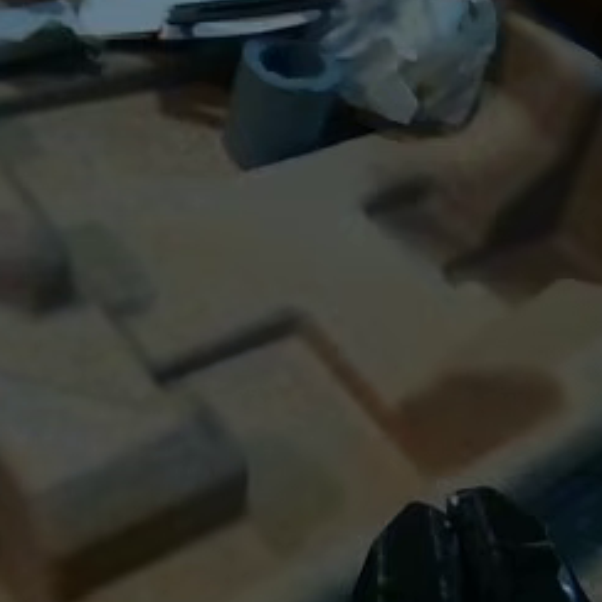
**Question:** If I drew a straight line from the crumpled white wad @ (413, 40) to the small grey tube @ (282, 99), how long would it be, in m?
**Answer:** I get 0.042 m.

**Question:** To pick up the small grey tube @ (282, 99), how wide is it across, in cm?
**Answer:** Best guess: 2.7 cm.

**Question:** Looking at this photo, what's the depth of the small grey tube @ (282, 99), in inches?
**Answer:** 10.4 in, roughly.

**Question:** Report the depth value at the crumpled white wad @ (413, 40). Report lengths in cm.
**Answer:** Roughly 27.6 cm from the viewpoint.

